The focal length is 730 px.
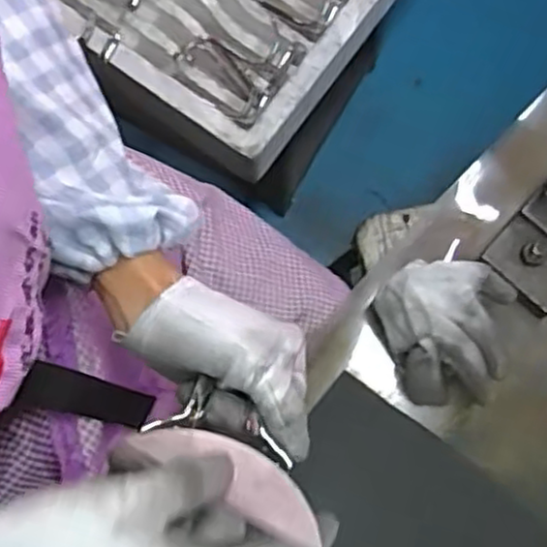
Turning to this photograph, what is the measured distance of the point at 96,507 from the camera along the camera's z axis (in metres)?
0.27

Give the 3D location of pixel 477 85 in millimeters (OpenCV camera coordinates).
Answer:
(384, -352, 1372)

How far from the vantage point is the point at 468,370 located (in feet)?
1.44

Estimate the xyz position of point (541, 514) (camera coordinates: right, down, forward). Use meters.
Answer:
(0.181, 0.162, 0.469)

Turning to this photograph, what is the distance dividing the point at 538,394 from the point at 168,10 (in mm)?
575

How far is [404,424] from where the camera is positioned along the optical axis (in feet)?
1.59

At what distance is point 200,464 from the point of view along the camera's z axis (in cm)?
31.8

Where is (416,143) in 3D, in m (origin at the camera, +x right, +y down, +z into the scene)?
(0.272, -0.245, 1.381)

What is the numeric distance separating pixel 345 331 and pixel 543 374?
14.3cm

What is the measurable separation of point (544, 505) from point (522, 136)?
258 millimetres

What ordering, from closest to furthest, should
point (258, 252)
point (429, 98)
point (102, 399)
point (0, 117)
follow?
point (0, 117) → point (102, 399) → point (258, 252) → point (429, 98)

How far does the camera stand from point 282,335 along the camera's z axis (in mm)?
373

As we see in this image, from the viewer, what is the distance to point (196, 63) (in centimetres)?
82.7

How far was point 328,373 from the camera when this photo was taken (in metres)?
0.49

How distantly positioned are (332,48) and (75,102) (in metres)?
0.47

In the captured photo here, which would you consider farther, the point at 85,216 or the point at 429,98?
the point at 429,98

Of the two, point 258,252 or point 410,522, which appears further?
point 258,252

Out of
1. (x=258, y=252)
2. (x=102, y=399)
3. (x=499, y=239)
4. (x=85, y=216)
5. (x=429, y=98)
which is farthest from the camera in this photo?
(x=429, y=98)

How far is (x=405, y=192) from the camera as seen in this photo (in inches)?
53.48

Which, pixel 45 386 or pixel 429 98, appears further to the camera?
pixel 429 98

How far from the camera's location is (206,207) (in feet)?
2.01

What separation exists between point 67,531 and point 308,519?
0.10 m

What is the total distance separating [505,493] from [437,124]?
1.02 m
